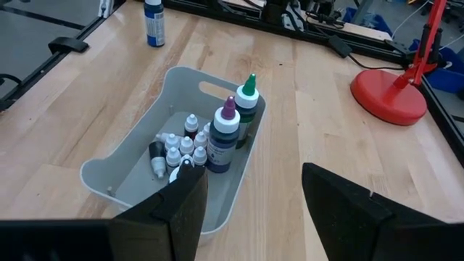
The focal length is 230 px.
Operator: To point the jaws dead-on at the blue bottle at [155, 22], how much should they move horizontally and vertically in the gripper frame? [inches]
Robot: 6.0 left / 3.8 up
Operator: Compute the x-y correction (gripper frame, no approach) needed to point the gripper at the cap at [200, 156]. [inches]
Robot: 2.0 left / 2.8 down
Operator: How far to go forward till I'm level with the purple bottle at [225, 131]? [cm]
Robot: 14.1
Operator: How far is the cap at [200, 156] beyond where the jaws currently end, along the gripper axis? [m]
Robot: 0.156
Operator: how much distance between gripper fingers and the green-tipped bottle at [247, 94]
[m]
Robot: 0.171
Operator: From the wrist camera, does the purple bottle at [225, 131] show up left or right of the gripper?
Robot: left
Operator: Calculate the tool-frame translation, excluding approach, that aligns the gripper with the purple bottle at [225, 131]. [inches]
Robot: 0.8 left / 1.3 down
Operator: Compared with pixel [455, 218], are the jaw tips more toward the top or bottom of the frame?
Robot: top
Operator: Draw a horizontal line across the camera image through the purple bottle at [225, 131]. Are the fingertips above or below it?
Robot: below
